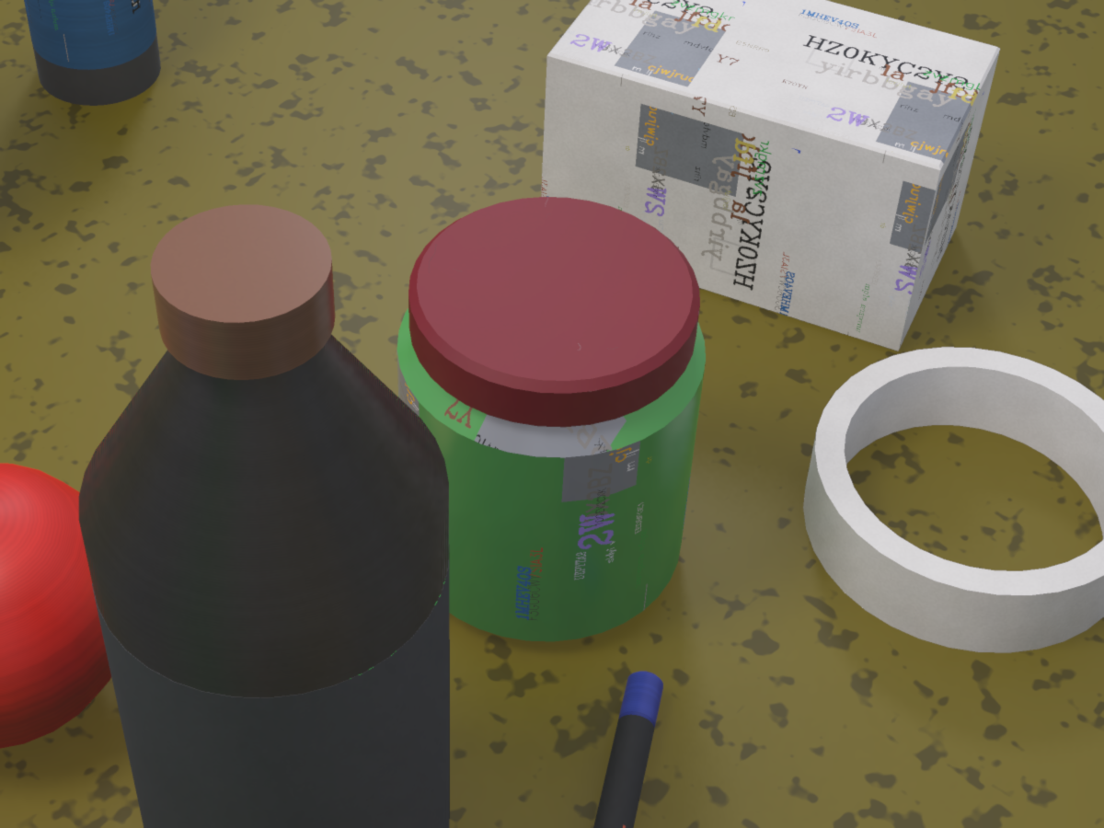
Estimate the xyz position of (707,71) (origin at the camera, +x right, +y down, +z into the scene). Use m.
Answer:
(0.046, -0.101, 0.557)

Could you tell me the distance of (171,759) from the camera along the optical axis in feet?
1.211

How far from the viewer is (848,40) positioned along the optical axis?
1.871 ft

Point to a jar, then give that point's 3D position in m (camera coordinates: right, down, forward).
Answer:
(557, 409), at (0.001, -0.001, 0.433)

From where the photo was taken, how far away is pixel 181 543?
33.0 cm

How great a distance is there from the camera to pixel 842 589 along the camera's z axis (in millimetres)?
513

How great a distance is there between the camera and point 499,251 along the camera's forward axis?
0.459m

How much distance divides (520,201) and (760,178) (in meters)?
0.110

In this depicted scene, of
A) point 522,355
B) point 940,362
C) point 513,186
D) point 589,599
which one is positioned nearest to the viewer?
point 522,355

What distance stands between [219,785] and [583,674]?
5.59 inches

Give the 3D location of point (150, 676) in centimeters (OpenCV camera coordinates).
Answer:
(-7.4, 4.9, 35.1)

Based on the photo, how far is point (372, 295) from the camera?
58.9cm

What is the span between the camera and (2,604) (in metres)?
0.427

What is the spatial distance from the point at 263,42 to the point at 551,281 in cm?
27.1

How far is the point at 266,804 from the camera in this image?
37.1cm

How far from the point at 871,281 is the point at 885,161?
0.144 feet

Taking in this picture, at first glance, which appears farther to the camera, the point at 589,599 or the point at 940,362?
the point at 940,362

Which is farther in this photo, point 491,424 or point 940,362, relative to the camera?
point 940,362
